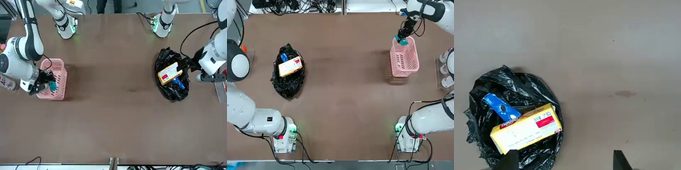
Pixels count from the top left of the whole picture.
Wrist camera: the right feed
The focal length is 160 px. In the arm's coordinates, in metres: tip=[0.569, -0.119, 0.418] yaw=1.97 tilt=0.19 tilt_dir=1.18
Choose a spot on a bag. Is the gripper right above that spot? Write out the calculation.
Bag: pixel (485, 93)
Spot straight below the gripper: (558, 83)
Offset right in the picture ≈ -0.225 m
Offset up in the picture ≈ -0.017 m
Picture right, in the arm's axes = (cos(yaw), sin(yaw)) = (cos(1.97), sin(1.97)) = (-0.389, 0.921)
Picture up, in the arm's axes = (-sin(yaw), cos(yaw)) = (-0.921, -0.389)
Move = offset right × picture right + offset up × picture up = -0.225 × (-0.389, 0.921) + (-0.017) × (-0.921, -0.389) = (0.103, -0.201) m
Target = tip + move = (0.569, -0.119) + (0.103, -0.201) = (0.672, -0.320) m
Length of the move = √(0.103² + (-0.201)²) = 0.226 m
Lined up (within 0.02 m)? 0.226 ≥ 0.02, so no
